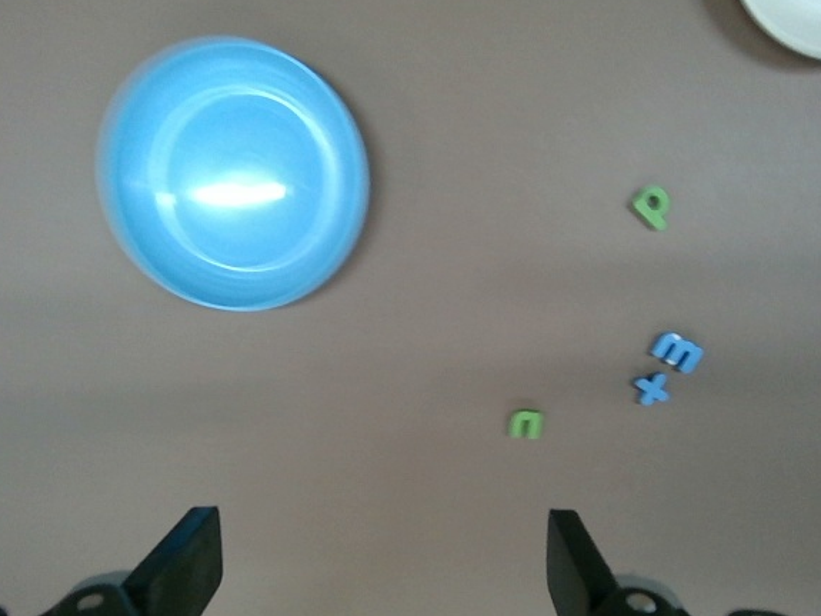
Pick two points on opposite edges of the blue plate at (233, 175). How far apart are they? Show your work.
Physical size ≈ 20.1 cm
Opposite edges: (233, 37), (233, 310)
Size in the image = 310 − 37 = 273 px
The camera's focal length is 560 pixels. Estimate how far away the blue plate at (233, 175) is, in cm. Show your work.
Depth = focal length × physical size ÷ size in the image = 560 × 20.1 ÷ 273 = 41.2 cm
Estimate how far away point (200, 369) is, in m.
0.47
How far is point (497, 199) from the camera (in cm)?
44.3
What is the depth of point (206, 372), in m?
0.47
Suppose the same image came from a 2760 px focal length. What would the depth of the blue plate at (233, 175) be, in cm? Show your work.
Depth = focal length × physical size ÷ size in the image = 2760 × 20.1 ÷ 273 = 203.2 cm
